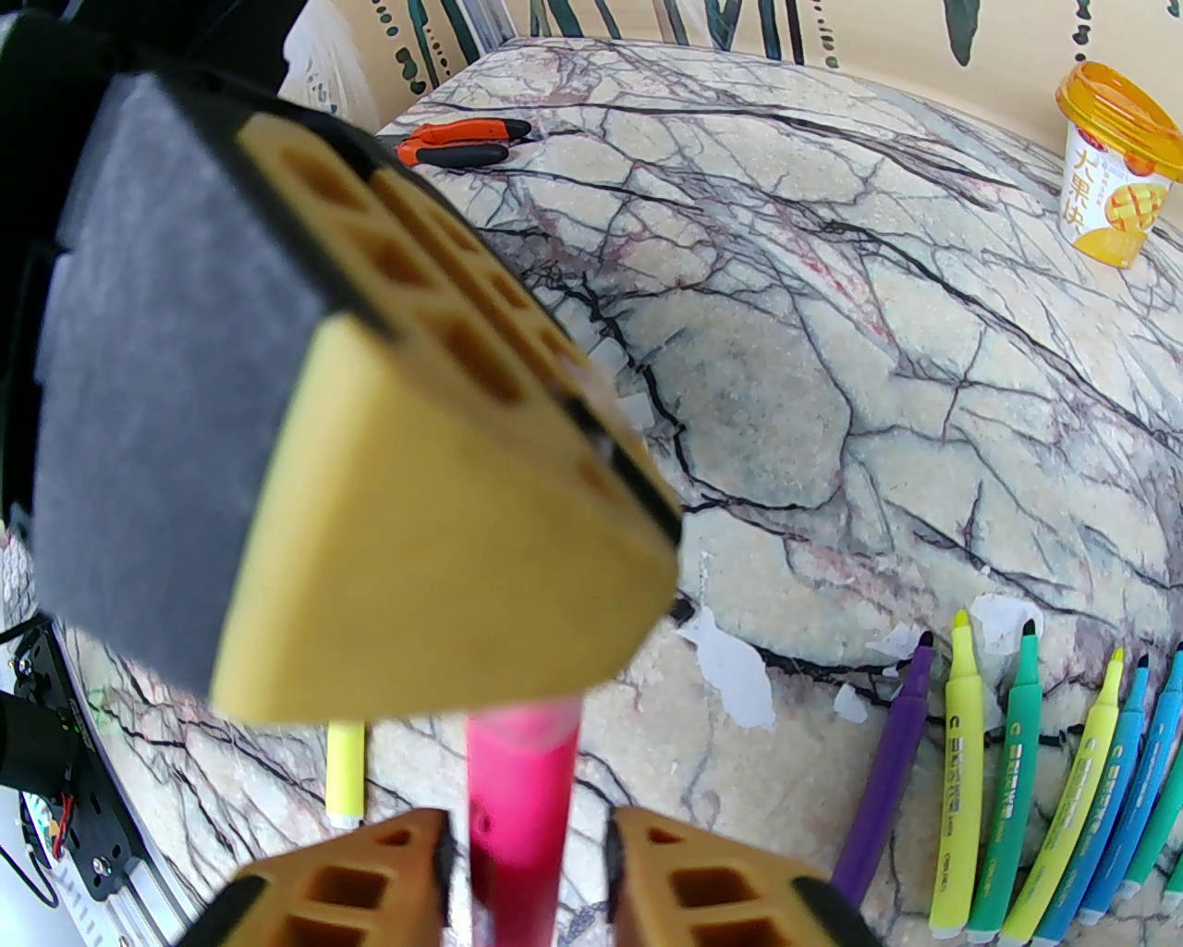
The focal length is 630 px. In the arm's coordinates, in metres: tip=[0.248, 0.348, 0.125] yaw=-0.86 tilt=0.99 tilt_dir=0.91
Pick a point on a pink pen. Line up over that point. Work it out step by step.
Pink pen: at (527, 760)
Spot straight below the gripper: (547, 788)
Gap right in the picture ≈ 0.001 m
Gap up in the picture ≈ 0.004 m
Picture right, in the arm's axes = (cos(yaw), sin(yaw)) = (cos(-0.86), sin(-0.86)) = (0.652, -0.758)
Picture up, in the arm's axes = (-sin(yaw), cos(yaw)) = (0.758, 0.652)
Move = gap right × picture right + gap up × picture up = 0.001 × (0.652, -0.758) + 0.004 × (0.758, 0.652) = (0.004, 0.002) m
New position = tip + move = (0.248, 0.348) + (0.004, 0.002) = (0.252, 0.350) m
Distance to move = √(0.004² + 0.002²) = 0.004 m
Lined up before moving (within 0.02 m)? 0.004 < 0.02, so yes
